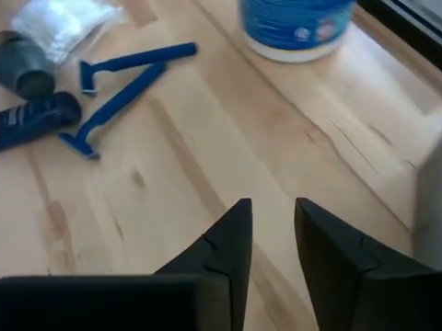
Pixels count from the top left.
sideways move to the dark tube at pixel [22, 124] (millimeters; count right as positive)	-200
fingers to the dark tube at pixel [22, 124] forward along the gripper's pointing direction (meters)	0.15
